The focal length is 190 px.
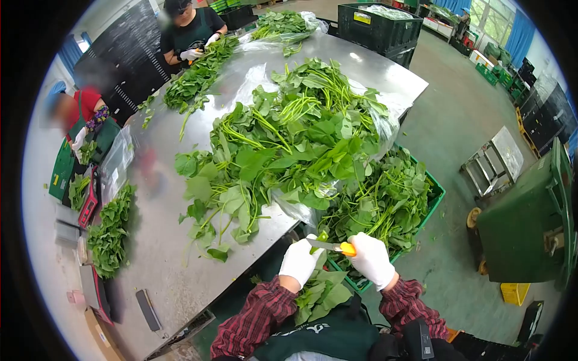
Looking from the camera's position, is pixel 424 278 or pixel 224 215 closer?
pixel 224 215

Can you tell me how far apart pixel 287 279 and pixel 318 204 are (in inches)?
8.76

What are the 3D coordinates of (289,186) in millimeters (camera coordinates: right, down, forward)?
(-42, -9, 481)

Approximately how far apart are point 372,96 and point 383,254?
49.4cm

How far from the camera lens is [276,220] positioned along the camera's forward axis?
1.573ft

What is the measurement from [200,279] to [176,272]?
10.5cm

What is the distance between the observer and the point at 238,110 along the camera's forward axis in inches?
17.92

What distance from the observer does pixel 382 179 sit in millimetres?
647

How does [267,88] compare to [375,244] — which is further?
[267,88]

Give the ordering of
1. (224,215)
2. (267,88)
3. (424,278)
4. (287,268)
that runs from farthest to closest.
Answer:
(424,278), (267,88), (224,215), (287,268)

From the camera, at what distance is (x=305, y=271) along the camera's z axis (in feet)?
1.069

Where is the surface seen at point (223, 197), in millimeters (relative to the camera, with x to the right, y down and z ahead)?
(-221, 20, 466)

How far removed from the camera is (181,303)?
0.403 metres

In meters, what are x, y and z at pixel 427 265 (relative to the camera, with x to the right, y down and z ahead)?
(0.951, 0.586, 1.119)

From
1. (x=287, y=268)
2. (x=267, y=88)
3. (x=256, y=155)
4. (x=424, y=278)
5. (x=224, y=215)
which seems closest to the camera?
(x=287, y=268)

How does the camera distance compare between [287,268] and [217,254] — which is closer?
[287,268]

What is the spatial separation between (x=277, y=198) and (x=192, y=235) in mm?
308

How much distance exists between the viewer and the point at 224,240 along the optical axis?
478mm

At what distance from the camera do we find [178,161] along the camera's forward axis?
451 millimetres

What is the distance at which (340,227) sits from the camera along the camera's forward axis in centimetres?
66.8

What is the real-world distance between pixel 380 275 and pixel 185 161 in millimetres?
572

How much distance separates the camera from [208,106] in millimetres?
679

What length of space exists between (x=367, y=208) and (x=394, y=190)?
0.408ft
